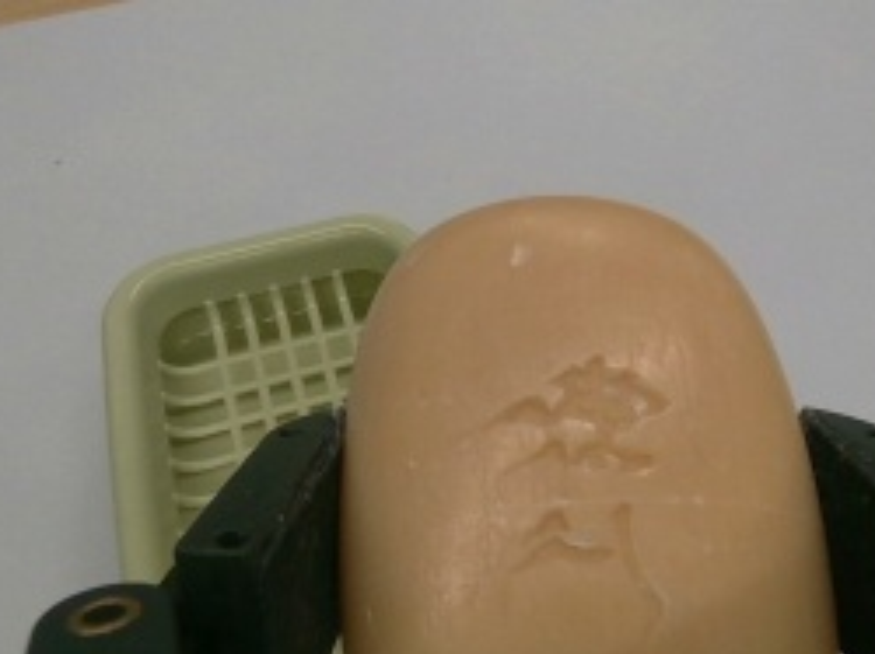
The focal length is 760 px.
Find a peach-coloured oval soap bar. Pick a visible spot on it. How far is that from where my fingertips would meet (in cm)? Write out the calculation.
Where the fingertips would meet: at (562, 463), depth ≈ 11.2 cm
Peach-coloured oval soap bar: at (589, 606), depth ≈ 7.3 cm
Forward = object depth − fingertip depth = 7.3 − 11.2 = -3.9 cm
Right of the fingertips ≈ -0.1 cm
Down from the fingertips ≈ 1.2 cm
Straight-line distance = √(forward² + right² + down²) = √((-3.9)² + (-0.1)² + 1.2²) = 4.1 cm
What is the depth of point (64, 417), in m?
0.21
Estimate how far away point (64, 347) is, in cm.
21.9
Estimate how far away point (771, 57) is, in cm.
29.6
